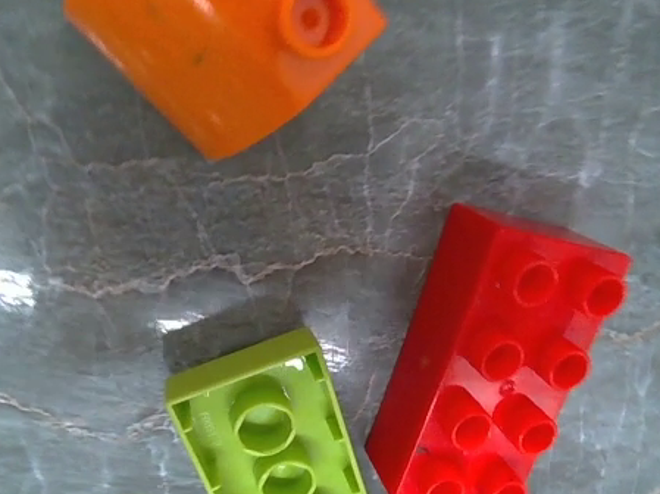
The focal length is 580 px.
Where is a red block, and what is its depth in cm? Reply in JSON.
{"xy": [519, 297], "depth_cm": 10.6}
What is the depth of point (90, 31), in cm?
8.7
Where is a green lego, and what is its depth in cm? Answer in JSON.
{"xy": [257, 418], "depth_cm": 12.1}
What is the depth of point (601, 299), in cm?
11.1
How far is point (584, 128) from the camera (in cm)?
11.9
